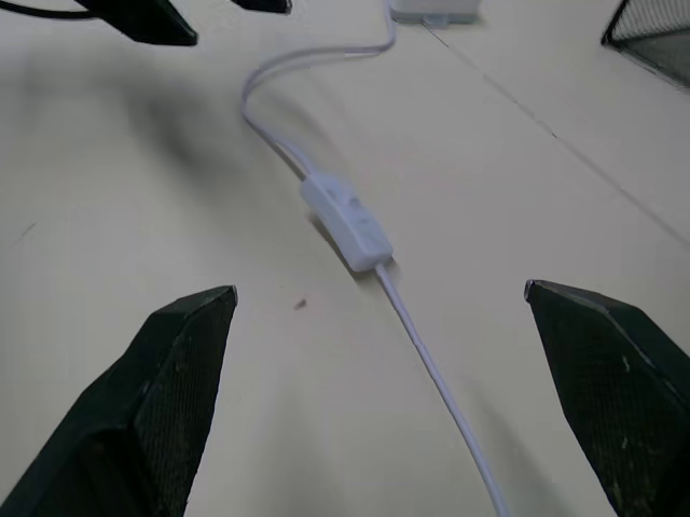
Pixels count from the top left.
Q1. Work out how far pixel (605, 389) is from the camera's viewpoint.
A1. Around 7.2 cm

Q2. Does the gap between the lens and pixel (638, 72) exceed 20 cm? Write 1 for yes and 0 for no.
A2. 1

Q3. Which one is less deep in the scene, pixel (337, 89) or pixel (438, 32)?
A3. Pixel (337, 89)

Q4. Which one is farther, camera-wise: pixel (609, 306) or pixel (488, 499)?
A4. Pixel (488, 499)

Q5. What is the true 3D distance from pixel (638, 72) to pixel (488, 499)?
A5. Around 42.4 cm

